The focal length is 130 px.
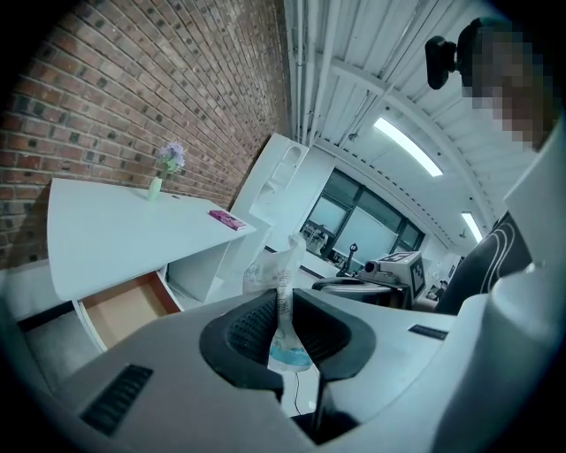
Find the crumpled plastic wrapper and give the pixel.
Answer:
[280, 264]

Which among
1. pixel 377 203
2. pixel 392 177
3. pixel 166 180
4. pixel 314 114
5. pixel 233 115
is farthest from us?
pixel 377 203

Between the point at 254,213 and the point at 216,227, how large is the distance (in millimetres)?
1306

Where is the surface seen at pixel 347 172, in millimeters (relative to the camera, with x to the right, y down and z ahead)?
(1741, -1443, 3403)

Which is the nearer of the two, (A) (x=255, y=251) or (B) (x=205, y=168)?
(B) (x=205, y=168)

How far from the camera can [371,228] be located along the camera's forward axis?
3.538 m

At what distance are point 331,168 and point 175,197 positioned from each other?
3.377 meters

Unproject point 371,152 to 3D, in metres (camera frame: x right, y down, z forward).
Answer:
(1.970, -1.631, 2.499)

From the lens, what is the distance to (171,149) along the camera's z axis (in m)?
0.513

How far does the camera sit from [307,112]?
187.2 centimetres

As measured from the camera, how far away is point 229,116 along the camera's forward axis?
974mm

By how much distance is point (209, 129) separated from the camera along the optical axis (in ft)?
2.871

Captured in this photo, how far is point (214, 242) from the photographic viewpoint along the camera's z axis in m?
0.595

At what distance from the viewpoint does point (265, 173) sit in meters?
1.880

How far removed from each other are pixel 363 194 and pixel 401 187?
1121 mm

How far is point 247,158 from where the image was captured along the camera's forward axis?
1.730m

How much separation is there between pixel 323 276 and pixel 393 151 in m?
3.337

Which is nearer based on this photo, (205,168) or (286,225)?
(205,168)
